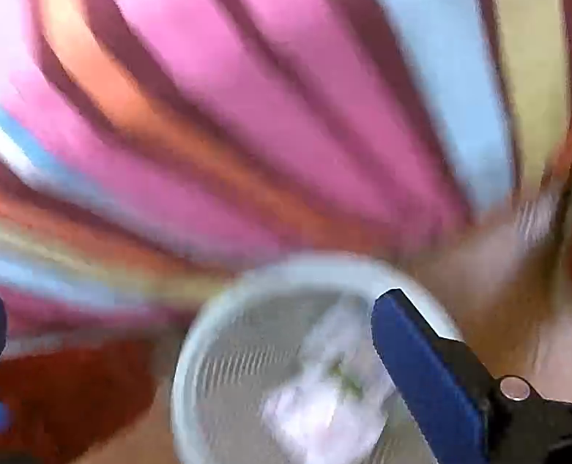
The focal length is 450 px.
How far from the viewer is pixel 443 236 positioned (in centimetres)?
36.1

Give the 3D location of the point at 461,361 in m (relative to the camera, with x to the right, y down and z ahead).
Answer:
(0.036, 0.027, 0.084)

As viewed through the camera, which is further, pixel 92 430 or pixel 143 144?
pixel 92 430

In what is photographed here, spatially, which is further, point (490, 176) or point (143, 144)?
point (490, 176)

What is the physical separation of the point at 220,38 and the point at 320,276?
238 mm

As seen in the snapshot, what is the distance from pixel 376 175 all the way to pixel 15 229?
0.594ft

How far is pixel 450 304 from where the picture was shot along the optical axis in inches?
20.09

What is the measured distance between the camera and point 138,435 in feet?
2.156

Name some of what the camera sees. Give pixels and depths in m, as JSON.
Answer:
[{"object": "trash", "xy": [323, 416], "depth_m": 0.435}, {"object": "bin", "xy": [258, 459], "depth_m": 0.412}]

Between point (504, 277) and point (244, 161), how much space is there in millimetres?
425

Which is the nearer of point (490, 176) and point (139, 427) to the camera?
point (490, 176)

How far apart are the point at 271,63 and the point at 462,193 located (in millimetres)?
176

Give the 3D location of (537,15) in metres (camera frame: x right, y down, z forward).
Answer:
(0.096, -0.071, 0.130)

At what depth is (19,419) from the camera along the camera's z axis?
309 millimetres

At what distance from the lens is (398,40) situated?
0.433 feet

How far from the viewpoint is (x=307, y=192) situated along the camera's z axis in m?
0.213

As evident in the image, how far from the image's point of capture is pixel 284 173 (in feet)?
0.631

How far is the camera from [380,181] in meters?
0.218
